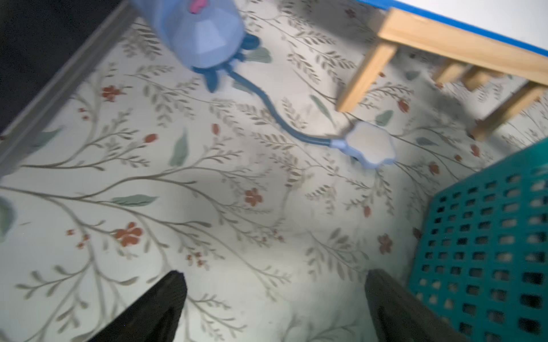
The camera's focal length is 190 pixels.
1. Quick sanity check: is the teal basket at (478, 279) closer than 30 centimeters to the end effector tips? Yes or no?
yes
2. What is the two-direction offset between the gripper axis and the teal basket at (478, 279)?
right 12.5 centimeters and down 2.0 centimeters
